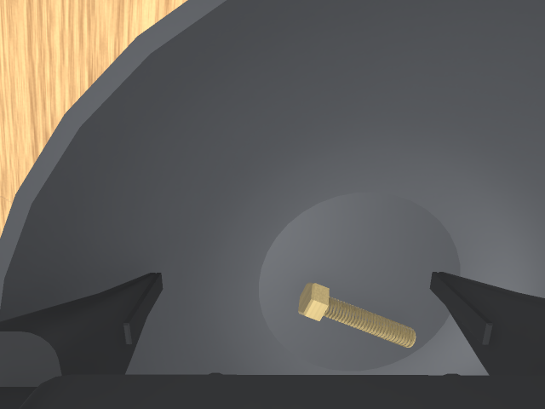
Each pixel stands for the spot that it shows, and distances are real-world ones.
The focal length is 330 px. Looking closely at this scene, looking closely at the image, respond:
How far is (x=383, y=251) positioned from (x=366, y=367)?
5.4cm

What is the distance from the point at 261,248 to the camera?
124 millimetres

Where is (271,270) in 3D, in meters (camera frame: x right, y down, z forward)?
(-0.001, 0.026, 0.128)

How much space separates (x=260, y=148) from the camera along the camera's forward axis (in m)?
0.102

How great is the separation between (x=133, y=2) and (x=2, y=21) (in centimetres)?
4.4

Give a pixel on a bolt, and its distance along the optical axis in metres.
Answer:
[352, 315], 0.124 metres

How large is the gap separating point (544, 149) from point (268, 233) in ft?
0.296

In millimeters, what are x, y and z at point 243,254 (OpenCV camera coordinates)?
(-11, 19, 123)

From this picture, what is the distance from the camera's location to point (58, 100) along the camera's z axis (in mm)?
110

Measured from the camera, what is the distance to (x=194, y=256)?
0.374 ft

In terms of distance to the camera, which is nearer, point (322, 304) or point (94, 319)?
point (94, 319)

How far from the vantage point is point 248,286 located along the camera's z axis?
12.8 cm

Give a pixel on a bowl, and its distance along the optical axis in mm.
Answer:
(329, 178), 117 mm

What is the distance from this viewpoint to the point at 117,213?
83mm

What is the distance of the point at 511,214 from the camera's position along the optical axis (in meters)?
0.119

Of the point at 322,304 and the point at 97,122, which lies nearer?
the point at 97,122

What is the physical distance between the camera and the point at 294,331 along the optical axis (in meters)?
0.136

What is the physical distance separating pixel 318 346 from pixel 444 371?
5.4 cm
